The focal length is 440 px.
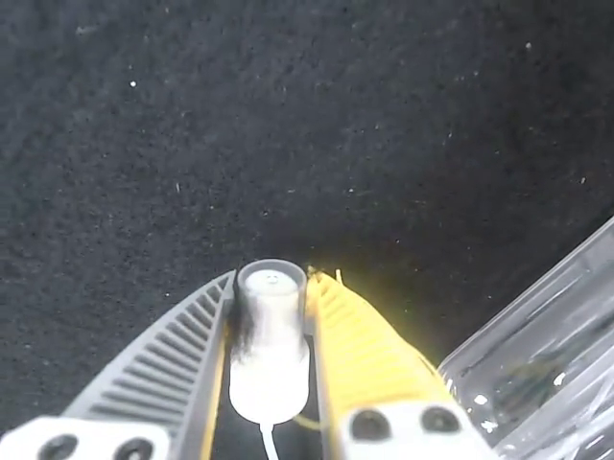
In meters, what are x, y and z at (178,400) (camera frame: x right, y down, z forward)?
(-0.022, 0.033, 0.082)

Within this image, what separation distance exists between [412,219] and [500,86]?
4.5cm

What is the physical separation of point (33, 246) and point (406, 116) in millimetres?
118

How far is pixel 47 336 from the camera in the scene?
0.479 feet

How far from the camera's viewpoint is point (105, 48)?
0.377 ft

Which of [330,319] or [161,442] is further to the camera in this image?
[330,319]

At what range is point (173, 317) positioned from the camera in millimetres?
104

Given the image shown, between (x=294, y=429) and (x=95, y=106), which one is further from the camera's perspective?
(x=294, y=429)

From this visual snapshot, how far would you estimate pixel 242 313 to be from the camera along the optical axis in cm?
11.4

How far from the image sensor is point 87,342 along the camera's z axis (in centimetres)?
14.7

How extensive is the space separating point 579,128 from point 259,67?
9.4 centimetres

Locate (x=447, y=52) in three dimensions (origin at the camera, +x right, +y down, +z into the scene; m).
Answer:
(0.041, -0.047, 0.119)

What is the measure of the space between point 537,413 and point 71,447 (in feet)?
0.50

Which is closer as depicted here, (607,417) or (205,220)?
(205,220)

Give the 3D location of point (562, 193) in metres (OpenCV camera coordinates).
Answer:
(0.081, -0.010, 0.134)

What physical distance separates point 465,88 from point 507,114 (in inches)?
0.59

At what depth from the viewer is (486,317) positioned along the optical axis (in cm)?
15.0

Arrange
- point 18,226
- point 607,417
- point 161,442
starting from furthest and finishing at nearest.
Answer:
point 607,417 → point 18,226 → point 161,442

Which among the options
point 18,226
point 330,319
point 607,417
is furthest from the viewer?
point 607,417

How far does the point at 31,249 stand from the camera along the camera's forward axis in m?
0.13

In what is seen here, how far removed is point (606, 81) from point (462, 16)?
0.153 feet

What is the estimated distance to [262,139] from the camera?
125 millimetres

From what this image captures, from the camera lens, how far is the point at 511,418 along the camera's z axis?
157mm
